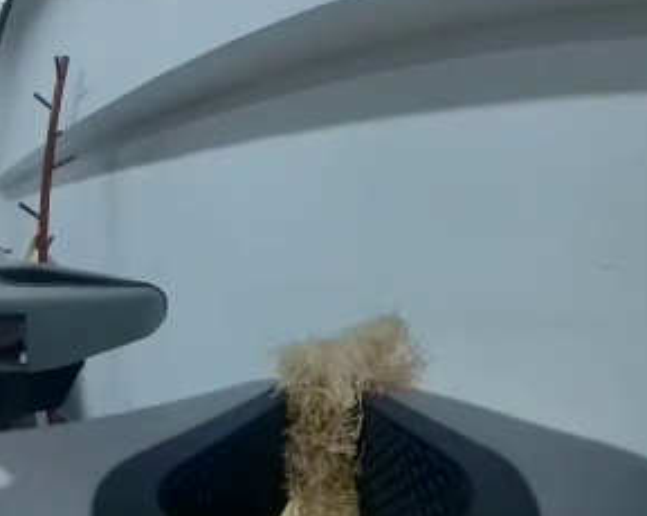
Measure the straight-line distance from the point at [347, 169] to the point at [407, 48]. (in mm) ~247 mm
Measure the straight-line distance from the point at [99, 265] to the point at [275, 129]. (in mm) ~908 mm
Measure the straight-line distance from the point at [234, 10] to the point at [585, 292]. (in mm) ~765 mm
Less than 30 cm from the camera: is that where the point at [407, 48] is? No
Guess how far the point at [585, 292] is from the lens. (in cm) ~41.1 cm
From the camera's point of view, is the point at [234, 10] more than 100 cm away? No
